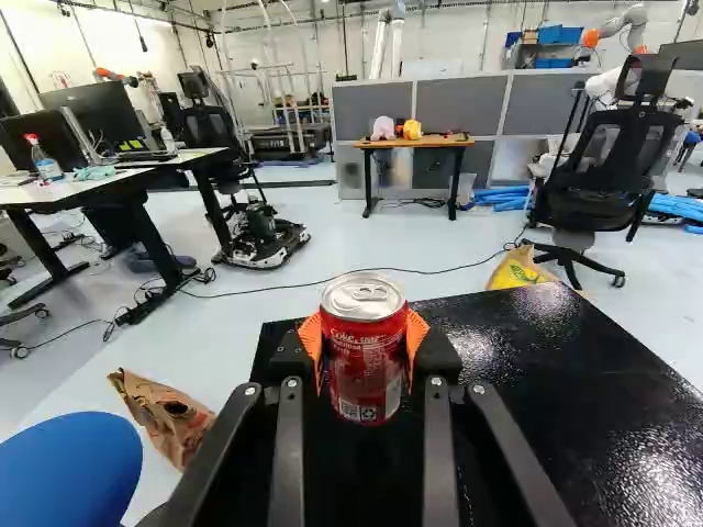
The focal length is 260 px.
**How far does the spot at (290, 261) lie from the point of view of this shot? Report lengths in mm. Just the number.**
2080

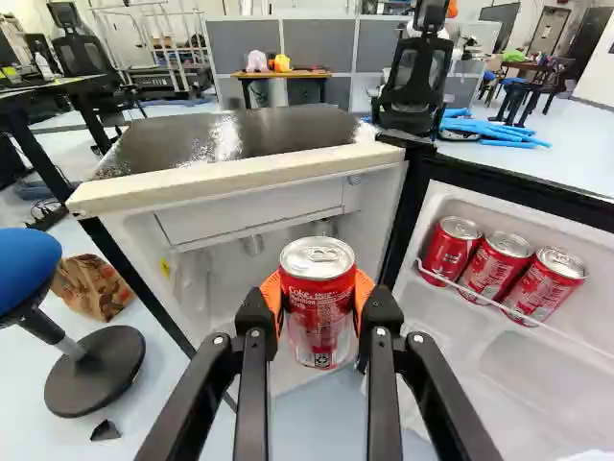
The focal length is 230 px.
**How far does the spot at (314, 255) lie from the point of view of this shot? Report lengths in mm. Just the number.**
175

